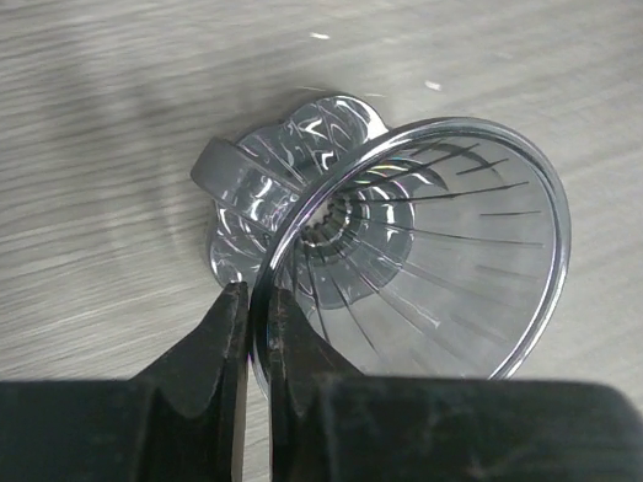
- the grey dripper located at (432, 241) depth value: 20.6 centimeters
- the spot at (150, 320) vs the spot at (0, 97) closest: the spot at (0, 97)
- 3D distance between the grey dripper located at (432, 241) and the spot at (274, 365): 12.8 centimeters
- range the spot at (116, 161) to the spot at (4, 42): 5.2 centimeters
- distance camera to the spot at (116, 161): 18.6 centimeters
